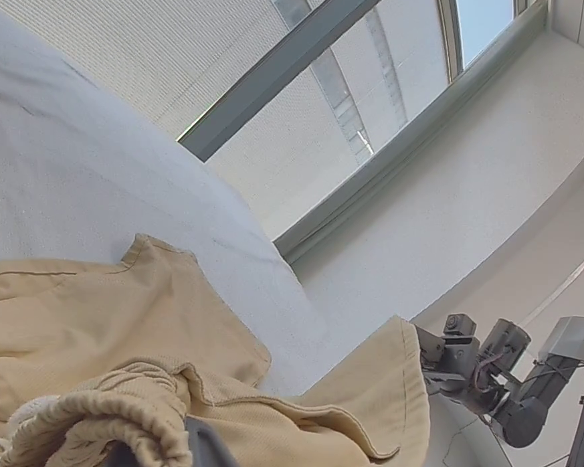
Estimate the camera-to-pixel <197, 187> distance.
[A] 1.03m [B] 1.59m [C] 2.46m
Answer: A
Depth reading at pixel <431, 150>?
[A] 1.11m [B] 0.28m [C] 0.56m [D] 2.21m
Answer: D
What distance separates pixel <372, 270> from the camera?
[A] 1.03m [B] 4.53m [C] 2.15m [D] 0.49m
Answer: C
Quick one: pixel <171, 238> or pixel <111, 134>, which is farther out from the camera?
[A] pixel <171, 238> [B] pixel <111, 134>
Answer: B
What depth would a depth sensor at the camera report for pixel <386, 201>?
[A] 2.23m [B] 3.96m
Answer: A
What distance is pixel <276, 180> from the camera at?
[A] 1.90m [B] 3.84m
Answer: A
